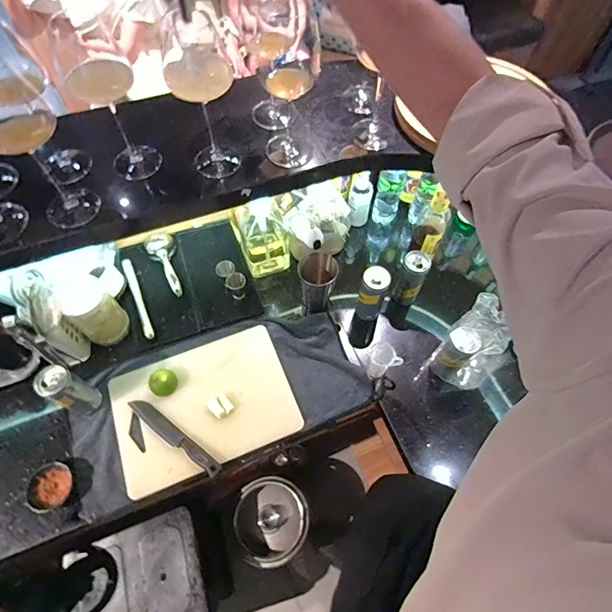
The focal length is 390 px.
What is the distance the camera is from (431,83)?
0.330 m

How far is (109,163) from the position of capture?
0.647 meters

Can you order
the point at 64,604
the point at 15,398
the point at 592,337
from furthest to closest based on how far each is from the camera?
1. the point at 64,604
2. the point at 15,398
3. the point at 592,337

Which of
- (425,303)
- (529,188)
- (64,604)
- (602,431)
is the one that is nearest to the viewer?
(602,431)

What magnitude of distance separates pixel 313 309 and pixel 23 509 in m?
0.662

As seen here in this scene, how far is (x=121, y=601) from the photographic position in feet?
2.873

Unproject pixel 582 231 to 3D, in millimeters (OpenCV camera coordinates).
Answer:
(174, -47, 242)

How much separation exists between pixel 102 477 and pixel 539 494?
71.0 centimetres

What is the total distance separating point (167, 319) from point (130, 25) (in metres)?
1.151

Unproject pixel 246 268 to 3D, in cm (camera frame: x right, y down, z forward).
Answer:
(-14.6, -9.3, 95.3)

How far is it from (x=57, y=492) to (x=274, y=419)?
0.399m

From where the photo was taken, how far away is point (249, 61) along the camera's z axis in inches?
22.79

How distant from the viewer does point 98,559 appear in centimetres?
92.0

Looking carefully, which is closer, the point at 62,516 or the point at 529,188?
the point at 529,188

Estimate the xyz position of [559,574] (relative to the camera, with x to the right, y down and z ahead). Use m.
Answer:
(0.143, 0.151, 0.214)

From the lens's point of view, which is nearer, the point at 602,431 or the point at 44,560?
the point at 602,431

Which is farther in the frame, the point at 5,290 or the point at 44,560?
the point at 44,560

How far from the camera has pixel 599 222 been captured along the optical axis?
243 mm

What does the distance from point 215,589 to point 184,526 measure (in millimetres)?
441

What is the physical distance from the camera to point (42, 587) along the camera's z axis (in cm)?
88.2

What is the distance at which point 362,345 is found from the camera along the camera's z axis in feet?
2.733

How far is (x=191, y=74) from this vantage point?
1.700 ft

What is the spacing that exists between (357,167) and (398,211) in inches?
14.16
